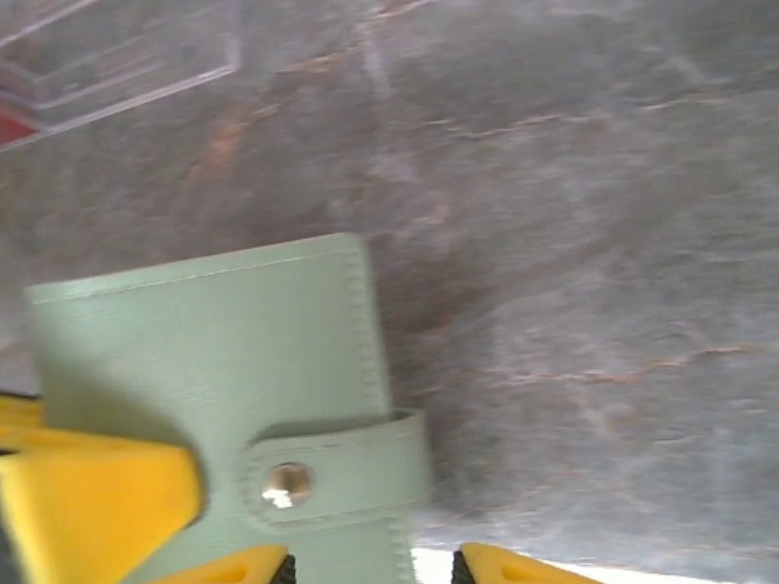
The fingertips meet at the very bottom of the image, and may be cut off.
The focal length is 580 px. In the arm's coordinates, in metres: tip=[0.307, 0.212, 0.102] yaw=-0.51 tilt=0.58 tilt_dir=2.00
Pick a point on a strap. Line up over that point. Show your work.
Strap: pixel (370, 473)
Going straight down, the gripper lands at: (512, 438)
Gap right in the picture ≈ -0.018 m
Gap up in the picture ≈ 0.003 m
Picture right, in the arm's axes = (cos(yaw), sin(yaw)) = (cos(-0.51), sin(-0.51)) = (0.873, -0.488)
Picture up, in the arm's axes = (-sin(yaw), cos(yaw)) = (0.488, 0.873)
Move = gap right * picture right + gap up * picture up = -0.018 * (0.873, -0.488) + 0.003 * (0.488, 0.873) = (-0.014, 0.011) m
New position = tip + move = (0.307, 0.212) + (-0.014, 0.011) = (0.293, 0.223) m
Distance to move = sqrt((-0.014)^2 + 0.011^2) = 0.018 m
Lined up before the move (within 0.02 m)? 0.018 < 0.02, so yes
